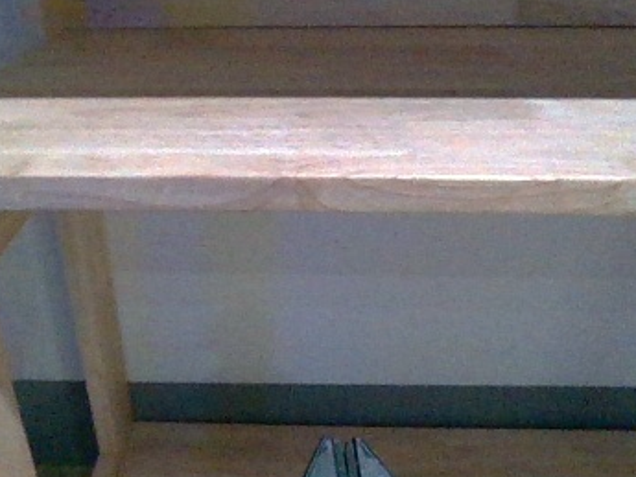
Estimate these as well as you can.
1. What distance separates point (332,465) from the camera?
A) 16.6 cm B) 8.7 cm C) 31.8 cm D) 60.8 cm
B
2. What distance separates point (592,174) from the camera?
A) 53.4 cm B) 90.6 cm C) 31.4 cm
C
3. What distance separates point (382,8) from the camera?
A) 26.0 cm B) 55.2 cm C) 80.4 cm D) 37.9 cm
B
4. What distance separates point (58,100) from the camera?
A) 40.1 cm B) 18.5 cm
A
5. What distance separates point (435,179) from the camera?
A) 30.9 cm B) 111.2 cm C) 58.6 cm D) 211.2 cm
A
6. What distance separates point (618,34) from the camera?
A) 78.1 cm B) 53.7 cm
B
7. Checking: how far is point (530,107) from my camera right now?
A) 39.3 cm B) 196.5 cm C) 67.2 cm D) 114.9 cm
A
